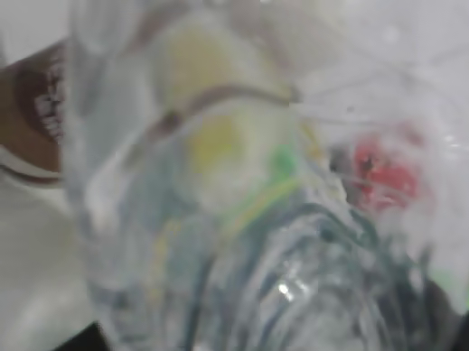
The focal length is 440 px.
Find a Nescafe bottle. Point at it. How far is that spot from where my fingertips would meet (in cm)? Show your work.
Where the fingertips would meet: pixel (286, 292), depth ≈ 12.1 cm
Nescafe bottle: pixel (31, 83), depth ≈ 16.7 cm
Ahead = object depth - fingertip depth = 16.7 - 12.1 = 4.6 cm
Right of the fingertips ≈ -9.6 cm
Down from the fingertips ≈ -6.9 cm
Straight-line distance = √(ahead² + right² + down²) = √(4.6² + (-9.6)² + (-6.9)²) = 12.7 cm
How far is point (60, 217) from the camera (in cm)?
21.6
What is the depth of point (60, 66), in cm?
16.6
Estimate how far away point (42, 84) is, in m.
0.16
